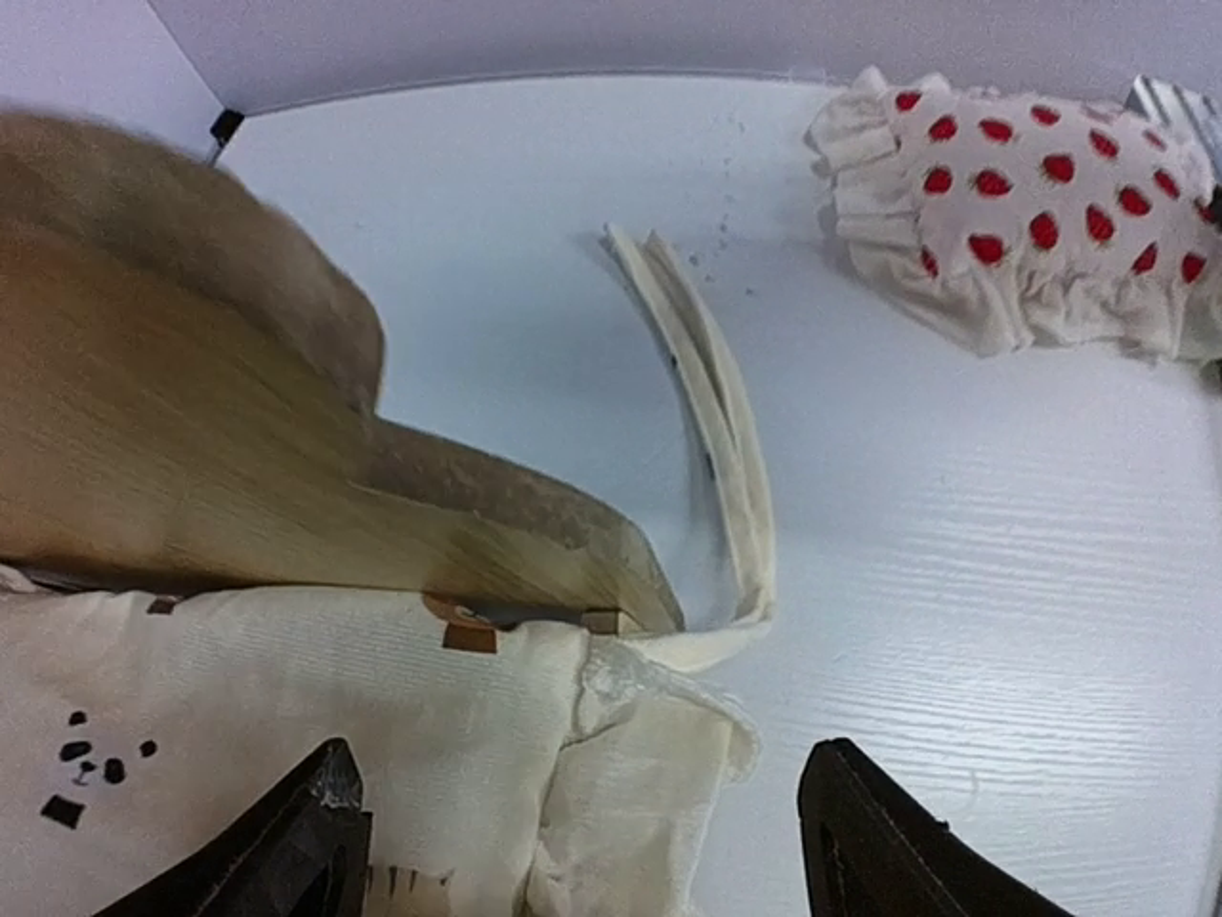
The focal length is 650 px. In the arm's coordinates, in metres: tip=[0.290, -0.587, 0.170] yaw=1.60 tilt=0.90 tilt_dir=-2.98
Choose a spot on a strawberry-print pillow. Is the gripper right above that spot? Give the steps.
Strawberry-print pillow: pixel (1020, 220)
Where the gripper would land: (626, 769)
Gap right in the image ≈ 0.181 m
Gap up in the image ≈ 0.201 m
Image right, in the arm's axes = (cos(yaw), sin(yaw)) = (cos(1.60), sin(1.60)) = (-0.029, 1.000)
Image up, in the arm's axes = (-sin(yaw), cos(yaw)) = (-1.000, -0.029)
Move = gap right × image right + gap up × image up = 0.181 × (-0.029, 1.000) + 0.201 × (-1.000, -0.029) = (-0.206, 0.175) m
New position = tip + move = (0.290, -0.587) + (-0.206, 0.175) = (0.084, -0.412) m
Length of the move = √((-0.206)² + 0.175²) = 0.270 m
Lined up (within 0.02 m)? 0.270 ≥ 0.02, so no
